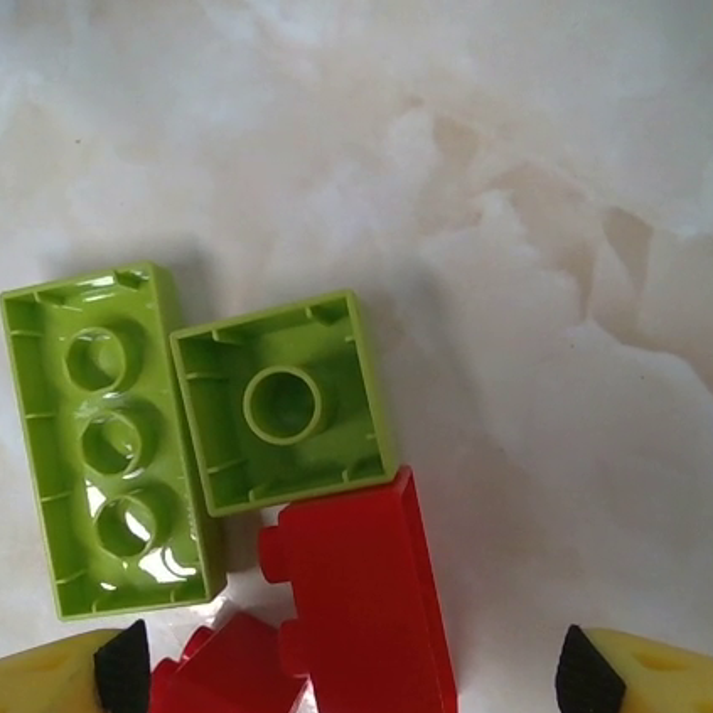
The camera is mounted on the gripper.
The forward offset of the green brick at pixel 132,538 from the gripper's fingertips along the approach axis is 3.7 centimeters.
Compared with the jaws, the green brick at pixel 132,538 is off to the left.
